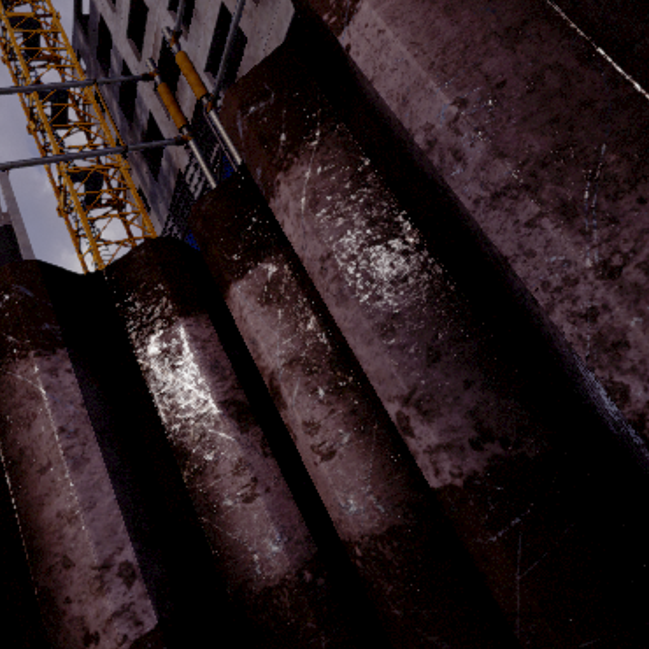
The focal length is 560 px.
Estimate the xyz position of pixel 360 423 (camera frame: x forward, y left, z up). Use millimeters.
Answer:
(1659, -95, -284)

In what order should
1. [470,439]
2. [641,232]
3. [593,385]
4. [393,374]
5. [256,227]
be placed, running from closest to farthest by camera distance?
1. [641,232]
2. [593,385]
3. [470,439]
4. [393,374]
5. [256,227]

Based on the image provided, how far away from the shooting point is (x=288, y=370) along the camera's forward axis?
1758 millimetres

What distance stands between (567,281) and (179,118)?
2.43 meters

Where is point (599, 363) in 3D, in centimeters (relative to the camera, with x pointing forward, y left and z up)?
(93, -41, -6)

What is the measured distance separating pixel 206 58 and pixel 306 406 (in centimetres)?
2212

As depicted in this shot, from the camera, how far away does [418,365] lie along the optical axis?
129 centimetres

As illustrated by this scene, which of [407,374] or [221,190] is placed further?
[221,190]

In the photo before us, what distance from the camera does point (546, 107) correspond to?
3.15 ft

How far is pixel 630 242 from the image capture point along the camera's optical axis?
888 millimetres

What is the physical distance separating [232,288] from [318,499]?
766mm

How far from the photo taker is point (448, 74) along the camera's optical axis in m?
1.03

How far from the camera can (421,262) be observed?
1332 millimetres

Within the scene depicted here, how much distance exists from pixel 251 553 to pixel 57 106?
25.1m

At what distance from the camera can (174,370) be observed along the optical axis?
187 cm

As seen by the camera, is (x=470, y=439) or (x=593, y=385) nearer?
(x=593, y=385)

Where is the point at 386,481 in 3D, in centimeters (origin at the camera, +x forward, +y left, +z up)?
(161, -16, -43)

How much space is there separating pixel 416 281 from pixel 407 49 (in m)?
0.49

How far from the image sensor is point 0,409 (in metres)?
1.62

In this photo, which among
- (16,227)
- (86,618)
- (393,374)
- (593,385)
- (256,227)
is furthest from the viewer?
(16,227)

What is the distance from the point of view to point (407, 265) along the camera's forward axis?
1.34 meters

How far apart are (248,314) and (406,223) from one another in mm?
685
